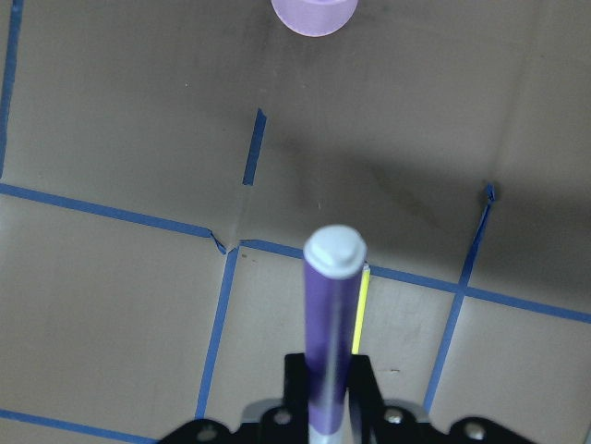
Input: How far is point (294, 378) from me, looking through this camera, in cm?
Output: 13.8
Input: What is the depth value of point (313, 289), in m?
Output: 0.113
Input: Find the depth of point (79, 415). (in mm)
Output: 458
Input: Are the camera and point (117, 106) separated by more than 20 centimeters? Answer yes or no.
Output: yes
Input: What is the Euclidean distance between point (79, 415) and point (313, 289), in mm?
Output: 462
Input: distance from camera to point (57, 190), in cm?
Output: 41.9
